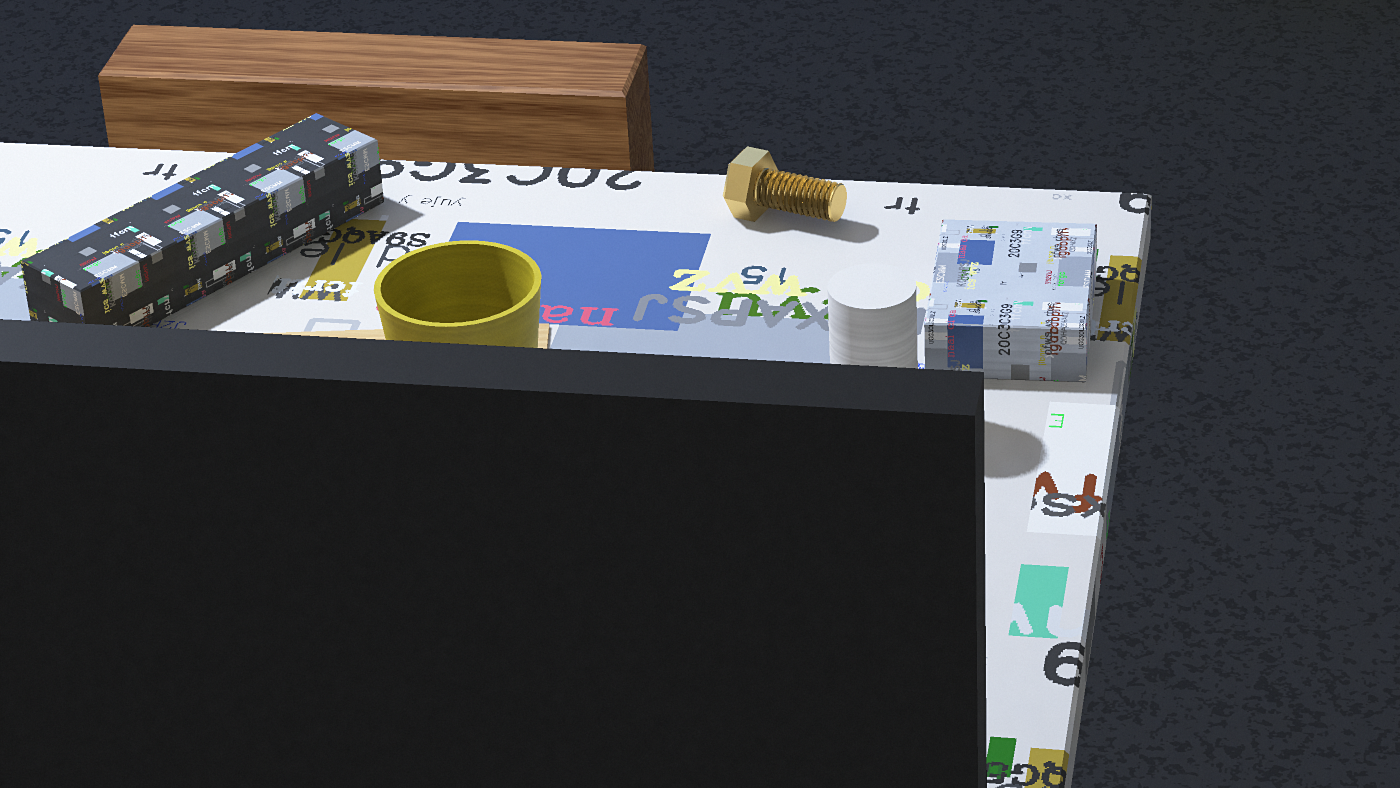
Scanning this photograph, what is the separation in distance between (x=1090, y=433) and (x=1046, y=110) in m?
2.06

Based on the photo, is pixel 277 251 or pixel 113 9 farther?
pixel 113 9

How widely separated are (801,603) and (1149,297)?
2444mm

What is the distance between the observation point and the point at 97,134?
12.124 ft

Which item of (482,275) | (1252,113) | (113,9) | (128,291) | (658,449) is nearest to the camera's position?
(658,449)

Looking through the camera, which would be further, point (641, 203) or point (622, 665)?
point (641, 203)

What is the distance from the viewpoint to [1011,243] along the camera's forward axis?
1.70 m

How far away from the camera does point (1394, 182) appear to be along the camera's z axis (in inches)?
137.12

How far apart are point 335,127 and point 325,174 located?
0.131 feet

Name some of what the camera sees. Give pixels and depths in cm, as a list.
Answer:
- box (207, 228): 173.5 cm

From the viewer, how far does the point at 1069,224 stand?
5.626 ft

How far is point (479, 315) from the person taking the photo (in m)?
1.61

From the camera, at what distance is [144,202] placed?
1757 millimetres

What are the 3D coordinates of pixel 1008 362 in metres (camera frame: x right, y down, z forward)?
(0.141, -0.014, 1.650)

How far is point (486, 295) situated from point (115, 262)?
21.2 centimetres

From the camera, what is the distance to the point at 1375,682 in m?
2.82

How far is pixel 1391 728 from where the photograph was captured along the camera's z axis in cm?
277.1

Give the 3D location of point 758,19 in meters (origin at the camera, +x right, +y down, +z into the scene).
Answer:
(0.062, -0.400, 3.844)
